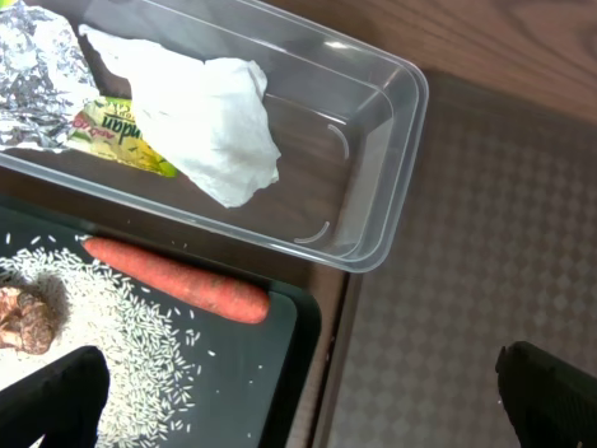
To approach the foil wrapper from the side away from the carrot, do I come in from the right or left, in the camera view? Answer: Left.
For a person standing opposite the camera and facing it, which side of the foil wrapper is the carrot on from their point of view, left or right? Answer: Left.
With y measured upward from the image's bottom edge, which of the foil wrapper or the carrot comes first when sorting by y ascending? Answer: The carrot.
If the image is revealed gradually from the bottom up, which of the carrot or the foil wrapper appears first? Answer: The carrot.
